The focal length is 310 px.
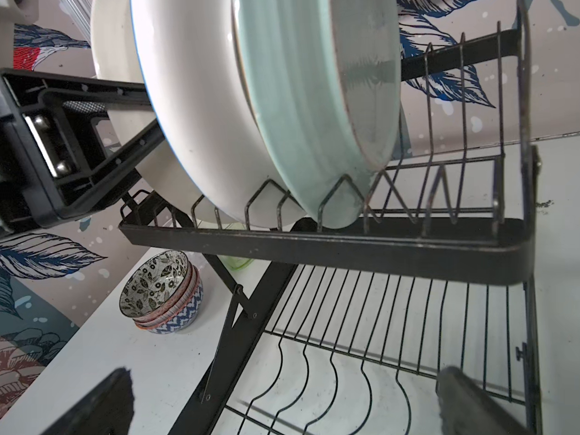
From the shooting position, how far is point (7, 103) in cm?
13.1

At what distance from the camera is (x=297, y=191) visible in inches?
5.25

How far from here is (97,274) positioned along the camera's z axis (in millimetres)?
737

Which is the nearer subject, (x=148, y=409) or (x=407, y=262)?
(x=407, y=262)

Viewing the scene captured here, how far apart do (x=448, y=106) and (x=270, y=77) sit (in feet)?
1.765

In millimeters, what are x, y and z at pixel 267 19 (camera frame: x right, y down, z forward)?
(-8, -63, 102)

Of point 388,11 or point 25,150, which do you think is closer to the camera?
point 25,150

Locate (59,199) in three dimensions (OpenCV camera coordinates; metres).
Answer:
(-0.105, -0.008, 0.138)

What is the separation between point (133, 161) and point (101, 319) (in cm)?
60.2

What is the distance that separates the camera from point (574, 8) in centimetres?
40.5

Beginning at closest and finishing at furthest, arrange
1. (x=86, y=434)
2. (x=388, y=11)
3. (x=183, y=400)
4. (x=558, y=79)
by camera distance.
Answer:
(x=86, y=434)
(x=388, y=11)
(x=183, y=400)
(x=558, y=79)

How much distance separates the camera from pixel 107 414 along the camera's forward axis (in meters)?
0.083

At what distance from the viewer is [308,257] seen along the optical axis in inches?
5.92

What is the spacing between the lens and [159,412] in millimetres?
413

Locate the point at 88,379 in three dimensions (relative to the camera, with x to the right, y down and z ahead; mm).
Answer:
(-336, 252, 516)

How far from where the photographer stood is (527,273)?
10.4 cm

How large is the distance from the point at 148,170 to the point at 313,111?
0.119 metres

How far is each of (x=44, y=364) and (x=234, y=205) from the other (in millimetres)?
753

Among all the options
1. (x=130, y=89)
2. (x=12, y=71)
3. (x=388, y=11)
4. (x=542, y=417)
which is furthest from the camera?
(x=542, y=417)

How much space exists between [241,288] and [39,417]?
42.4 cm

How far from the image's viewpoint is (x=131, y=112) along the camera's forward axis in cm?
17.2

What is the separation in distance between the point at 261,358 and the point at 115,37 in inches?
13.92

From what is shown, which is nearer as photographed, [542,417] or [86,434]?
[86,434]
